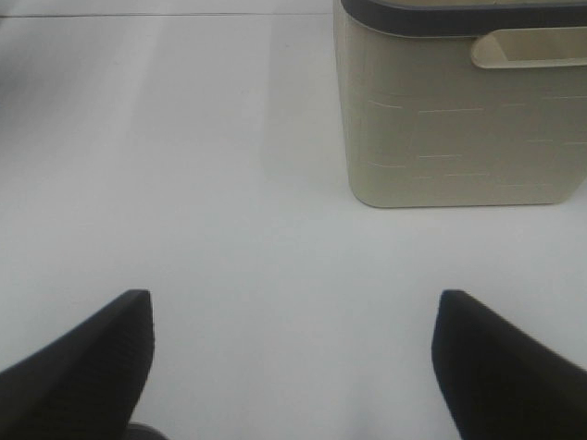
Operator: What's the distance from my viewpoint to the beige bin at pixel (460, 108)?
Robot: about 30.4 centimetres
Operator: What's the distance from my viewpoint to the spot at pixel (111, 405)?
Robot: about 9.7 centimetres
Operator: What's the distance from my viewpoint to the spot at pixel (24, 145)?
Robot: about 46.1 centimetres
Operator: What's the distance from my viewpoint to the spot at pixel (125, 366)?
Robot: about 10.3 centimetres
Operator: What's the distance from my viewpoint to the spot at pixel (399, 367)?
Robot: about 32.7 centimetres
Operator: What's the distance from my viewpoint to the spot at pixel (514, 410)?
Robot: about 8.5 centimetres
